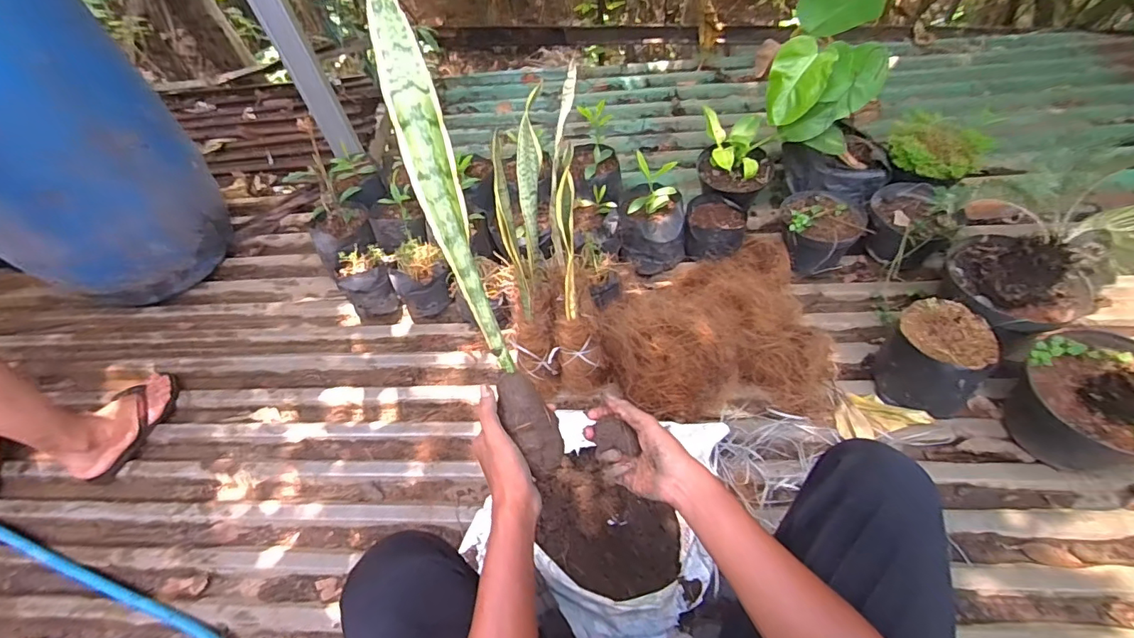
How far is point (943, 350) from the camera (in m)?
0.840
